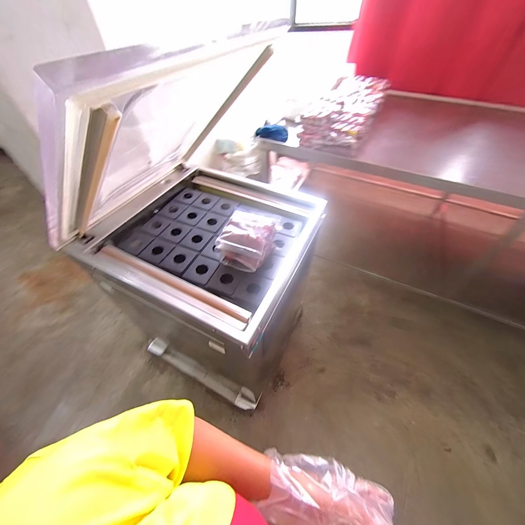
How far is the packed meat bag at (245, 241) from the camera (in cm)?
68.9
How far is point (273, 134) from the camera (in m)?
1.150
